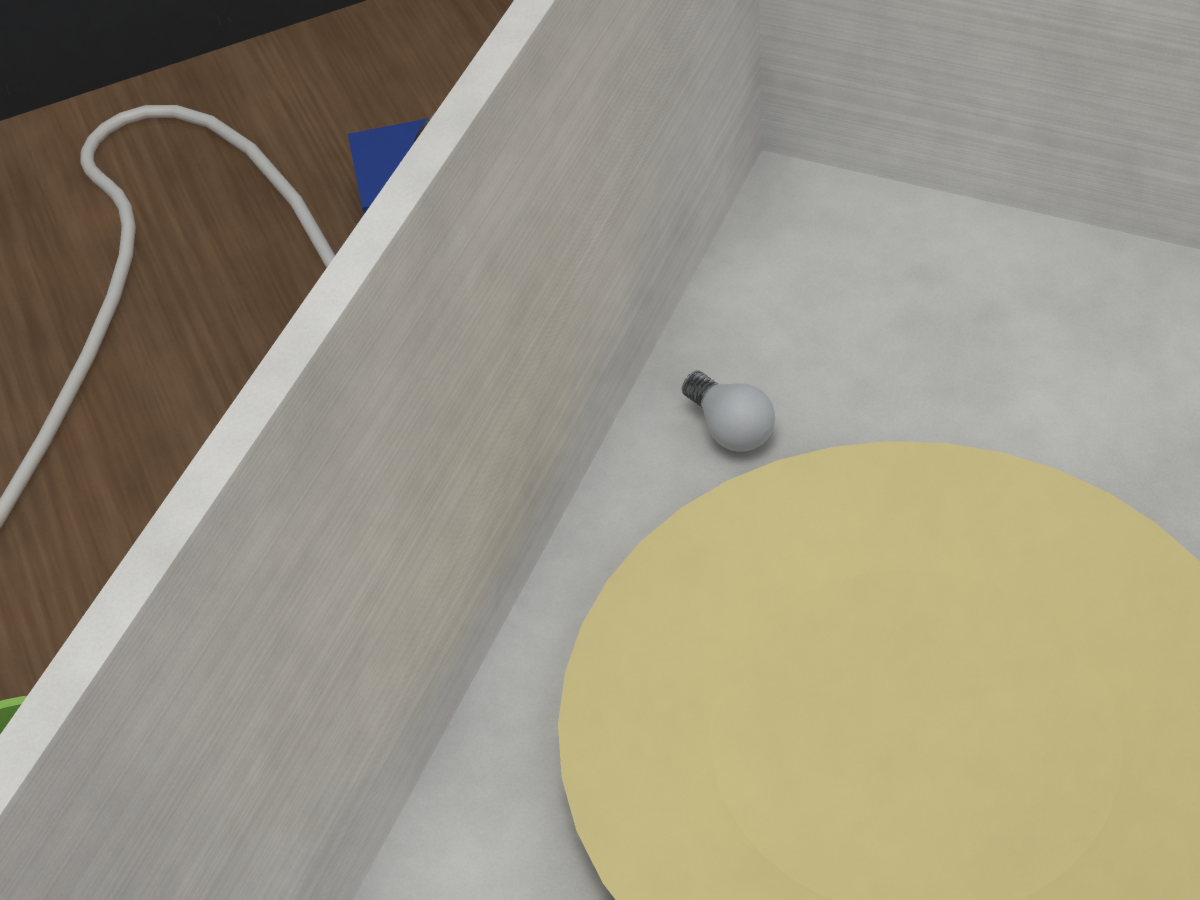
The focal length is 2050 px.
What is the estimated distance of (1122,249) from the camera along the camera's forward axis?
0.865m

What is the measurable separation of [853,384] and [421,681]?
0.232m

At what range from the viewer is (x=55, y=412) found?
2.775 feet

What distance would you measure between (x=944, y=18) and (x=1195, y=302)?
156mm

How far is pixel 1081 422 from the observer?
2.643 ft

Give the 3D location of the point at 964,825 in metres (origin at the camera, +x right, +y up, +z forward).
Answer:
(0.123, -0.127, 0.691)

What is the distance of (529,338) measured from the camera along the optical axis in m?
0.711

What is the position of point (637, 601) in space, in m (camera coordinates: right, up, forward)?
(0.014, -0.055, 0.749)

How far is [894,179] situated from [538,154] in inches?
10.79

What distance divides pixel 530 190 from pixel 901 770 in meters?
0.236

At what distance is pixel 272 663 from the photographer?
587 mm

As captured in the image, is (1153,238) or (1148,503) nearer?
(1148,503)

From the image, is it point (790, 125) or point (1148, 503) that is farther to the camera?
point (790, 125)

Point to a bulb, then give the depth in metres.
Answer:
(732, 411), 0.790 metres

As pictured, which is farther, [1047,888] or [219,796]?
[1047,888]

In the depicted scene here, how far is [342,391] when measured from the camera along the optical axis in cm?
58.3

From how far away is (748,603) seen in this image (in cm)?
75.3

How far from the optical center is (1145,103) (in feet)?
2.682
